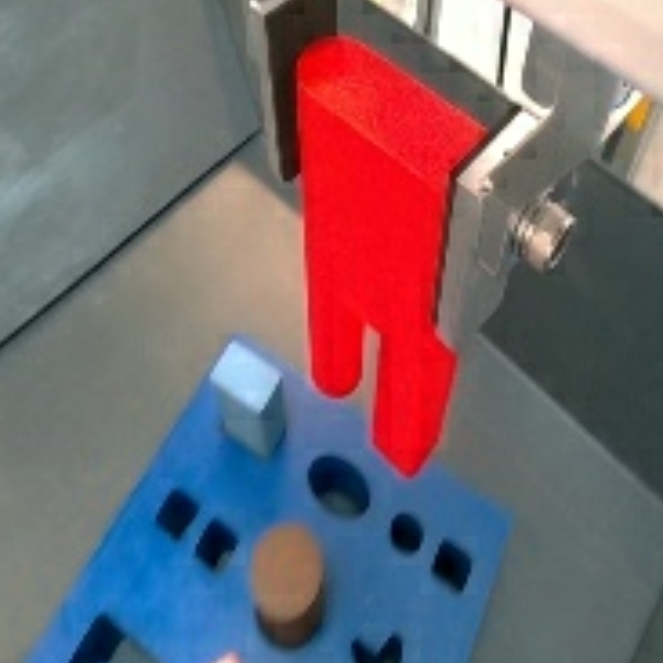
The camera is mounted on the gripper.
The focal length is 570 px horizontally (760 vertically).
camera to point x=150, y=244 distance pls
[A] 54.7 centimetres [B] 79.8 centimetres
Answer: [A]
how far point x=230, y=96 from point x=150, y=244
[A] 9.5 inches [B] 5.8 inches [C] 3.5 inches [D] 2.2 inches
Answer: [B]
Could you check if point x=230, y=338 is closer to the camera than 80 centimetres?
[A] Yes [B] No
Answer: [A]
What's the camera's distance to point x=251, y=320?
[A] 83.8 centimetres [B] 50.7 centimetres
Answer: [B]
